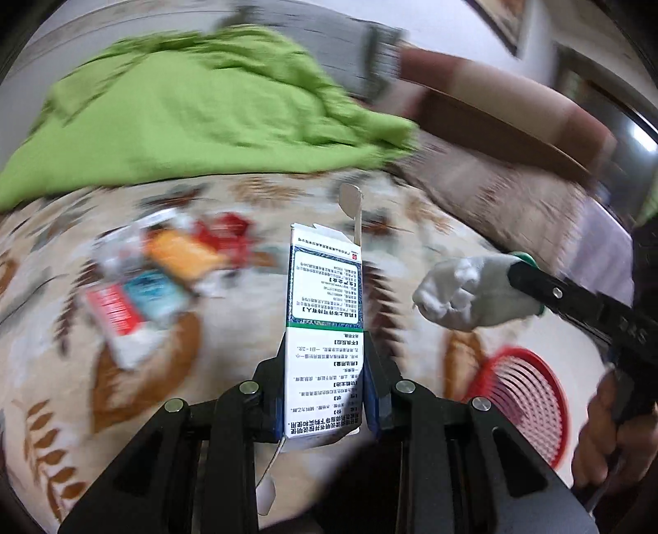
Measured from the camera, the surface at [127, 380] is 15.6cm away.
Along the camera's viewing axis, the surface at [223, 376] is 19.3cm out.
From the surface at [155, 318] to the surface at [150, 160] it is 38.8cm.
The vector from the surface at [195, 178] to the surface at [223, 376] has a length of 43.1cm.
